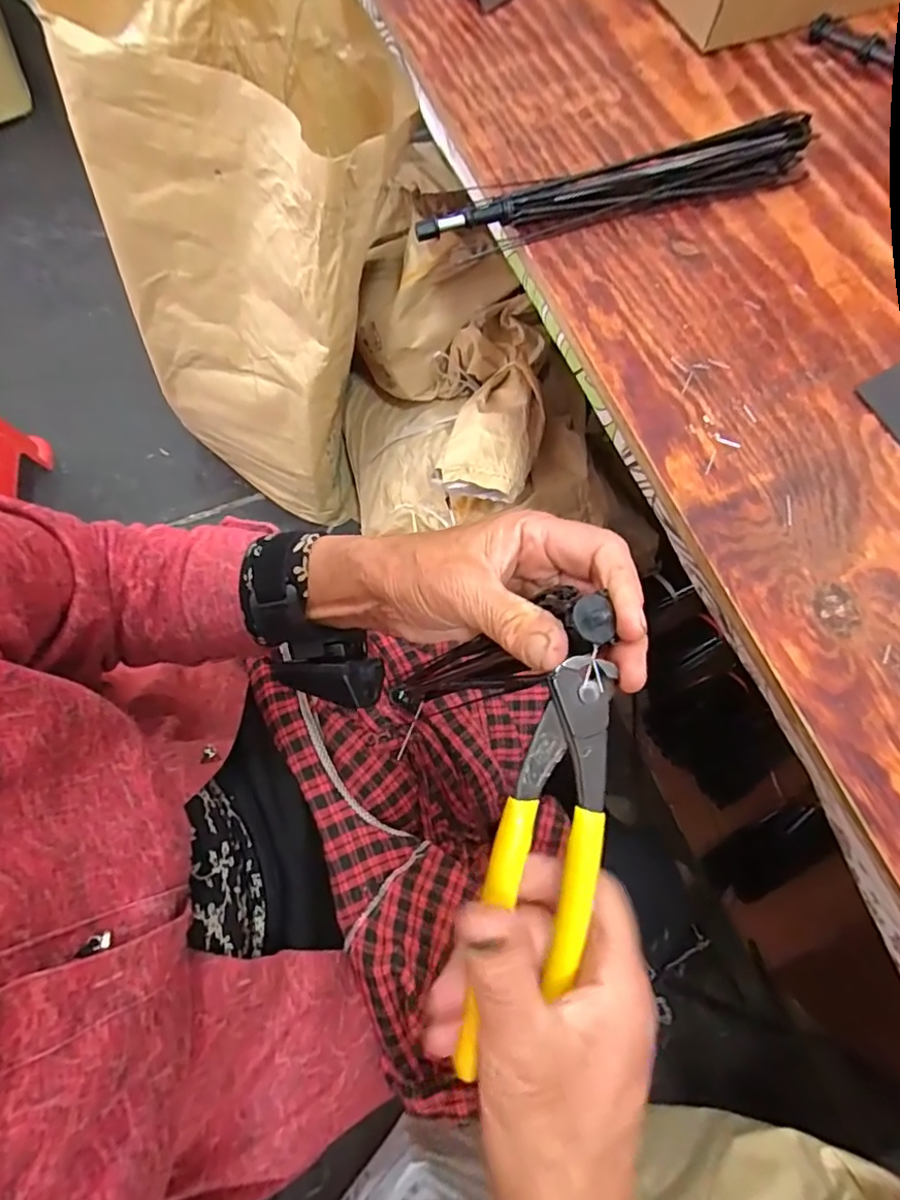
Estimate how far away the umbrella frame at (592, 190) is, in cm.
46.0
